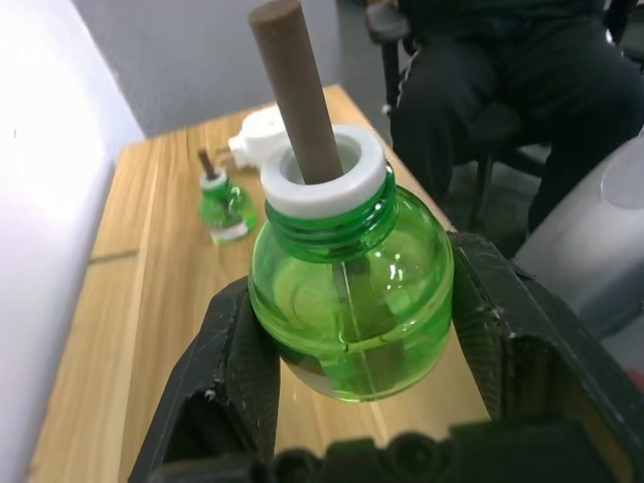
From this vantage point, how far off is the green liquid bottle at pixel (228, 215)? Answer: 30.9 centimeters, roughly.
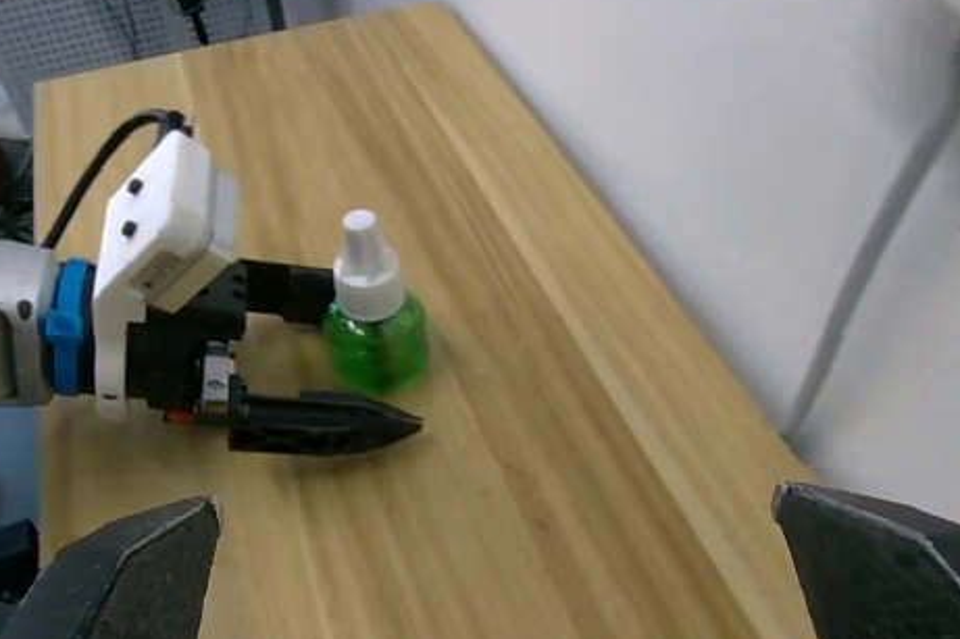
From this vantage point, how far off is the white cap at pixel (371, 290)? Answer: 33.0 centimeters, roughly.
